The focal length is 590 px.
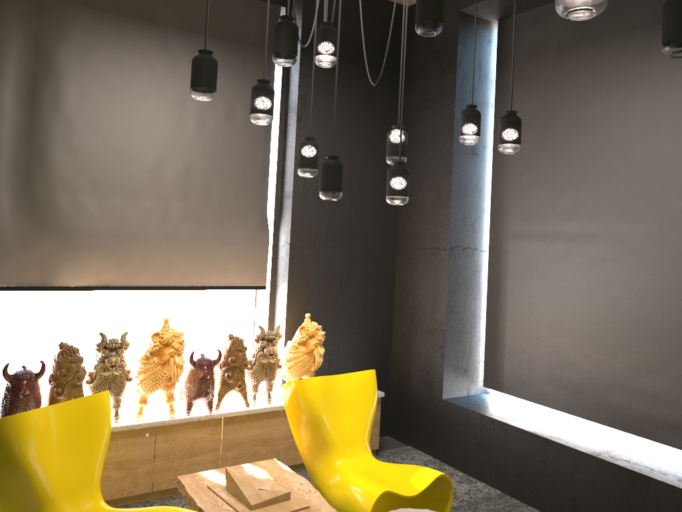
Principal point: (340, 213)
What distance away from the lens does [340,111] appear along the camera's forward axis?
16.6 ft

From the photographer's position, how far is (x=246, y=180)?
4.83 m

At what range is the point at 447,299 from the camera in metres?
4.81

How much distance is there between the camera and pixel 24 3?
3.96 metres

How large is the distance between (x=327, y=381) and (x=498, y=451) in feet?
4.87

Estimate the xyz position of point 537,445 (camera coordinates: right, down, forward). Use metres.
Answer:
(1.33, 1.57, 3.99)

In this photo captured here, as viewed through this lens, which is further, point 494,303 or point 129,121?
point 494,303

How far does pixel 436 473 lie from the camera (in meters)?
3.41

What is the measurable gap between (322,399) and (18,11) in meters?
3.24

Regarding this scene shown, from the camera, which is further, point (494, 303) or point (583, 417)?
point (494, 303)

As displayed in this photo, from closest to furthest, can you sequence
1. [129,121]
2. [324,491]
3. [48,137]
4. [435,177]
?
1. [324,491]
2. [48,137]
3. [129,121]
4. [435,177]

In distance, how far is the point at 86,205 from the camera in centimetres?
414

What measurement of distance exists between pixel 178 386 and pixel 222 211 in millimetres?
1392

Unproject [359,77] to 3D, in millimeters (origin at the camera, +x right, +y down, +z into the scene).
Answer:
(161, -1197, 5181)

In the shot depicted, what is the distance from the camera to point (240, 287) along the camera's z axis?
479 centimetres

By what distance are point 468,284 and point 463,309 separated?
0.69 feet

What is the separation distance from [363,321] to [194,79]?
3.03 metres

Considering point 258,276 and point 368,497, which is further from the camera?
point 258,276

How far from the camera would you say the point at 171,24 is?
14.8 feet

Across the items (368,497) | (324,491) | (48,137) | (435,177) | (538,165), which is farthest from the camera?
(435,177)

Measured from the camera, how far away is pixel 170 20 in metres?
4.50

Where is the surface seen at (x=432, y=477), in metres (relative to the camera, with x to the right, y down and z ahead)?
(0.53, 1.51, 3.38)

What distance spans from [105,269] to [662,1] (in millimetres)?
4233
